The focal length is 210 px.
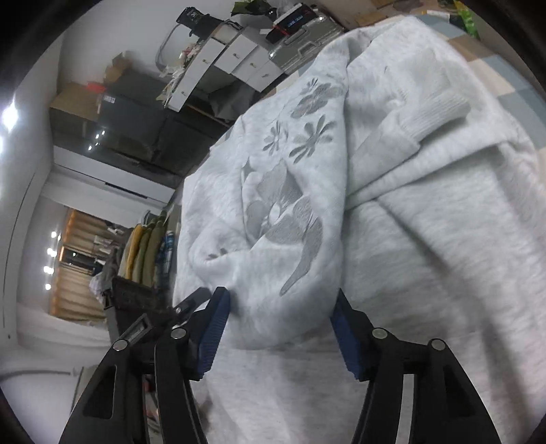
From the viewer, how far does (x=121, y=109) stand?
123.0 cm

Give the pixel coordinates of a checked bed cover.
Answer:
(512,89)

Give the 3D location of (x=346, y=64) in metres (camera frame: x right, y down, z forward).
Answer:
(0.075, -0.190, 0.168)

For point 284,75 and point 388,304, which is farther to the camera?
point 284,75

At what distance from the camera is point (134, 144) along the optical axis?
69.47 inches

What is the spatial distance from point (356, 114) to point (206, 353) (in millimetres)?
193

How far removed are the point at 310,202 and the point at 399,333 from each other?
0.097m

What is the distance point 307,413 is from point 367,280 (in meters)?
0.112

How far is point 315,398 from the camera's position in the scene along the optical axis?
119mm

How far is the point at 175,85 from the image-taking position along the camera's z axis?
121.1 cm

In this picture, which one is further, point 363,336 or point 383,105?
point 383,105

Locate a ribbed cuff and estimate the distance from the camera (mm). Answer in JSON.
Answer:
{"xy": [433, 115], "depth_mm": 95}

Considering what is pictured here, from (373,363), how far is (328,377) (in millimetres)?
81

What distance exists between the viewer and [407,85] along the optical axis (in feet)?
0.364

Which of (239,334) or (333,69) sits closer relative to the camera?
(239,334)

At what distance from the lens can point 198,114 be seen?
1.610 m

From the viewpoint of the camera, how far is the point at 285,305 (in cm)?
10.3

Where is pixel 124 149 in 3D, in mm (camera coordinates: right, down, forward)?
(-1780, -991, 1793)

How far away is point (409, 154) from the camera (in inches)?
4.41
